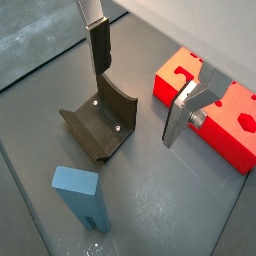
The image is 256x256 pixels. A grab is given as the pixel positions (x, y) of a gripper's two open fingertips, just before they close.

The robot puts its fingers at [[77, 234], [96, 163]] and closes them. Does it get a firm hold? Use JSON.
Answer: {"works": true}

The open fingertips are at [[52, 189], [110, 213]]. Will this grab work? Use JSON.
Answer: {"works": true}

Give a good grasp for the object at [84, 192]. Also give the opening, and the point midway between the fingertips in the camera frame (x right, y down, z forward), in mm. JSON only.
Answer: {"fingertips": [[56, 208], [106, 178]], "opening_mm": 55, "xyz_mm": [-45, 52, 164]}

